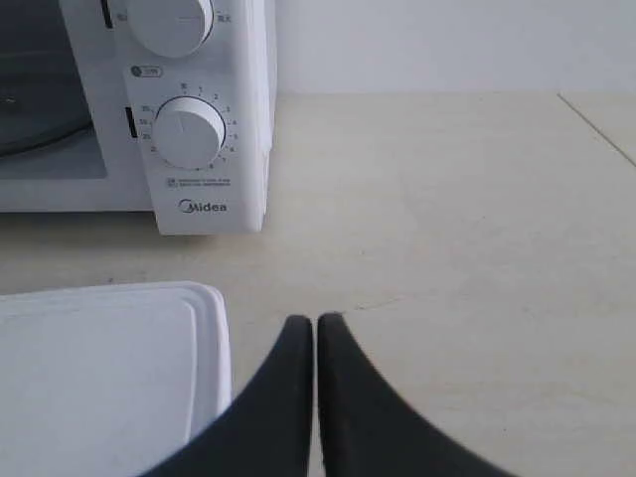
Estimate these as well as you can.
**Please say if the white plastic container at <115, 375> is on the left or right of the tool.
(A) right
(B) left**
(B) left

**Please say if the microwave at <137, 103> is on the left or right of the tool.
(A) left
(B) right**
(A) left

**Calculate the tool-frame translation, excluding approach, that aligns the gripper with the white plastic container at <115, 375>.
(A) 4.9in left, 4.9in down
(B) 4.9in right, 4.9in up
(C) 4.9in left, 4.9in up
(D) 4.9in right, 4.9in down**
(A) 4.9in left, 4.9in down

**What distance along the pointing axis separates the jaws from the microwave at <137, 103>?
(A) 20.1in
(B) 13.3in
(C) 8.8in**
(C) 8.8in

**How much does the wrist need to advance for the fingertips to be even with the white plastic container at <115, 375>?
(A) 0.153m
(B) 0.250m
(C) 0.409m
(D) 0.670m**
(A) 0.153m

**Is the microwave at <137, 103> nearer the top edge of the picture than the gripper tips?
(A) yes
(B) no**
(A) yes

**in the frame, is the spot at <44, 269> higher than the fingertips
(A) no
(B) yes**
(B) yes

